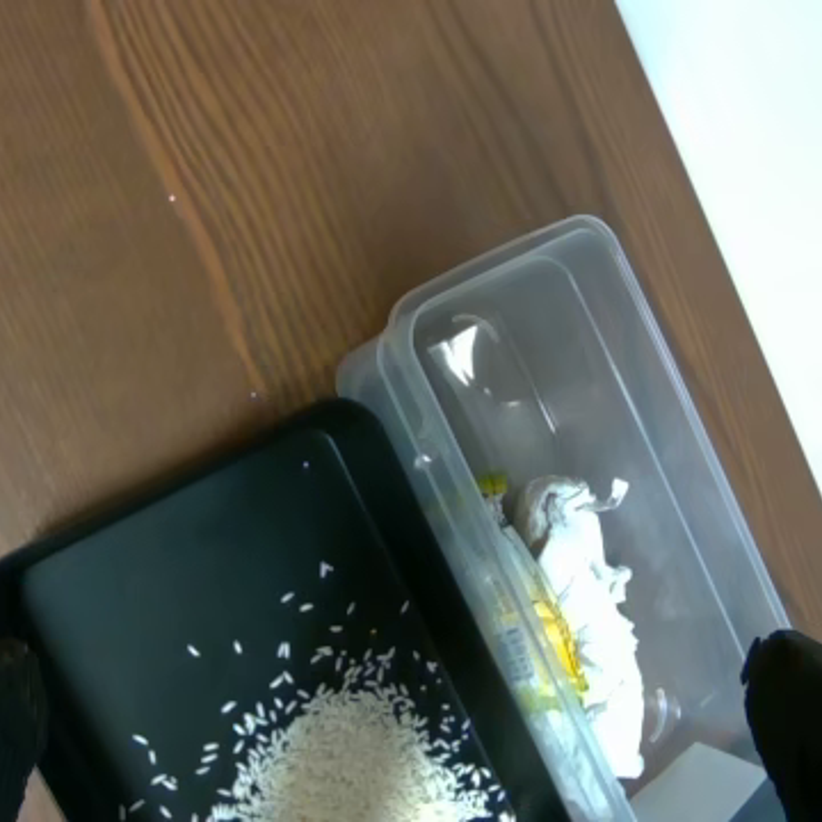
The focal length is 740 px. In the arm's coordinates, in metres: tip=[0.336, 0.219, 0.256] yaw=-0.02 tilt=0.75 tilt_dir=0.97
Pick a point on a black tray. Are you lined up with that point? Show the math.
Black tray: pixel (167, 578)
Spot straight below the gripper: (115, 568)
Error right in the image ≈ 0.022 m
Error up in the image ≈ -0.005 m
Image right, in the arm's axes = (cos(yaw), sin(yaw)) = (cos(-0.02), sin(-0.02)) = (1.000, -0.020)
Image up, in the arm's axes = (-sin(yaw), cos(yaw)) = (0.020, 1.000)
Move = error right × image right + error up × image up = 0.022 × (1.000, -0.020) + (-0.005) × (0.020, 1.000) = (0.022, -0.005) m
Target = tip + move = (0.336, 0.219) + (0.022, -0.005) = (0.358, 0.214) m
Distance to move = √(0.022² + (-0.005)²) = 0.023 m
Lined up (within 0.02 m)? 0.023 ≥ 0.02, so no
